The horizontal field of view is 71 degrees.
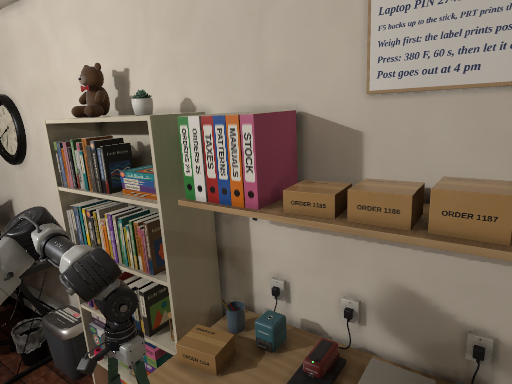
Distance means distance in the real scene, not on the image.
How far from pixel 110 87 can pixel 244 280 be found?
1.199 m

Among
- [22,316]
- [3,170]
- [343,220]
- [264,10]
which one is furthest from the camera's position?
[22,316]

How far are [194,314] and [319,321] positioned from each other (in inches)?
21.21

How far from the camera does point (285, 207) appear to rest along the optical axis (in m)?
1.054

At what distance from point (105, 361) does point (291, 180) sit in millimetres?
1557

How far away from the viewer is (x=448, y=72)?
959 millimetres

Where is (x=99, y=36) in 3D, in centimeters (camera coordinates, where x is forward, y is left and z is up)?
(180.3, 79.3, 78.8)

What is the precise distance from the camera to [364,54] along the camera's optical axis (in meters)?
1.084

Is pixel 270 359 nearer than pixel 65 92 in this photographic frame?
Yes

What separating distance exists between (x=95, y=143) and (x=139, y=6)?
2.119 feet

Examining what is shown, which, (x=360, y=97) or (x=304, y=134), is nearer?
(x=360, y=97)

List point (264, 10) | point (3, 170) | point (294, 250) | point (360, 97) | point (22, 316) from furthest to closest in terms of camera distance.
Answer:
point (22, 316) → point (3, 170) → point (294, 250) → point (264, 10) → point (360, 97)

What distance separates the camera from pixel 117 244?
1.616 meters

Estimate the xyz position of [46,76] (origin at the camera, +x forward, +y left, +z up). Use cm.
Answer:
(218.8, 128.8, 71.0)

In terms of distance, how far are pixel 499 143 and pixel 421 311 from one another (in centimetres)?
57.4

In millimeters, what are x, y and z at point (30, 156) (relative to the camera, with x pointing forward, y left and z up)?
(2567, 1626, 256)

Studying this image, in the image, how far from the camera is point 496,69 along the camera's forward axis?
898 millimetres

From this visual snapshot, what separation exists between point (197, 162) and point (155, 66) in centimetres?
67.9

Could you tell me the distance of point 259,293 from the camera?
5.132ft

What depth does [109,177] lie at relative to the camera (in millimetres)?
1550

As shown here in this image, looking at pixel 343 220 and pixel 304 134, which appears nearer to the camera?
pixel 343 220

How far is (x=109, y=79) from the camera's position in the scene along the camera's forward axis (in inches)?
72.24

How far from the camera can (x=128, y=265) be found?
1.597 m
